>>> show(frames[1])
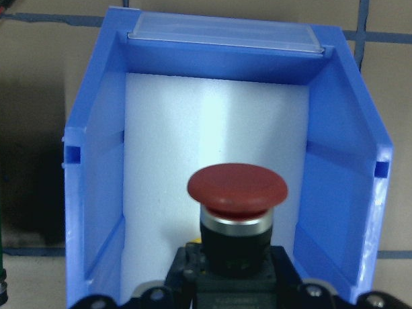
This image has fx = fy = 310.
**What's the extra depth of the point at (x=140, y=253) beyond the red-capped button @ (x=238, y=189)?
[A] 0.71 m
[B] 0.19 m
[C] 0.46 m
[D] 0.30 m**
[B]

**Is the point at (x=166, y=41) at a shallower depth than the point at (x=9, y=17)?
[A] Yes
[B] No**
[A]

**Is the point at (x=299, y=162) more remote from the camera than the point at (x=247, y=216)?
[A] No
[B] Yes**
[B]

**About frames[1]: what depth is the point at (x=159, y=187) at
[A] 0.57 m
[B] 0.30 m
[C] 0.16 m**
[B]

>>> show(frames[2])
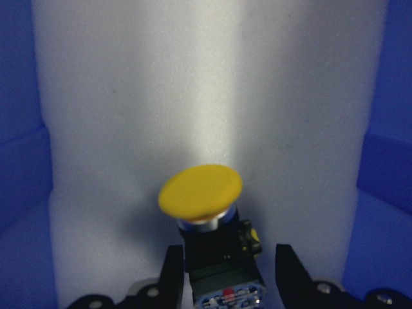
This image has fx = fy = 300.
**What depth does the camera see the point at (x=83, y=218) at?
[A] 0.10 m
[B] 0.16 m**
[B]

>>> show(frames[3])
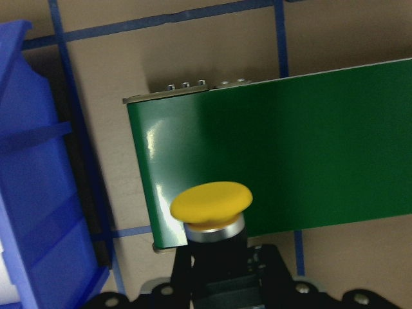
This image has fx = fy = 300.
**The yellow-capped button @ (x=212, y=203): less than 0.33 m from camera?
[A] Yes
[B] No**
[A]

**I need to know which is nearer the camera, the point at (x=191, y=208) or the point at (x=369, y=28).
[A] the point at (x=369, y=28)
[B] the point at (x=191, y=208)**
[B]

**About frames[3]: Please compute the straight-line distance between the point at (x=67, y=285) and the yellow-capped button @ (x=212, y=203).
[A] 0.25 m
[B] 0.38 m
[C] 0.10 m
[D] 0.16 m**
[A]

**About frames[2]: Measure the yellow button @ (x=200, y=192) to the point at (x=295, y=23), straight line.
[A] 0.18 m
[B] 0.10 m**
[B]

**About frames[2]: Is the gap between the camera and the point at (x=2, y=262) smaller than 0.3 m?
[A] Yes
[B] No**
[A]

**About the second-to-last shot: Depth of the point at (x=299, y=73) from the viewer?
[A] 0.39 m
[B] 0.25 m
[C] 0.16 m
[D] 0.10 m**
[C]

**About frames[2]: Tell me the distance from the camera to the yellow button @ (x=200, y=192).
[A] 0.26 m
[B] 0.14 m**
[B]

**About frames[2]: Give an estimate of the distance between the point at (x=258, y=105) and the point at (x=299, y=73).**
0.03 m

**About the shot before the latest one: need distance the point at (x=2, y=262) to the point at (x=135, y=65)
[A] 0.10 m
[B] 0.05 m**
[A]

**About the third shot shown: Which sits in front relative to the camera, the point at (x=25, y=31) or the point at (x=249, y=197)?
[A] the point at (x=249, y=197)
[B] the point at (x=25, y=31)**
[A]

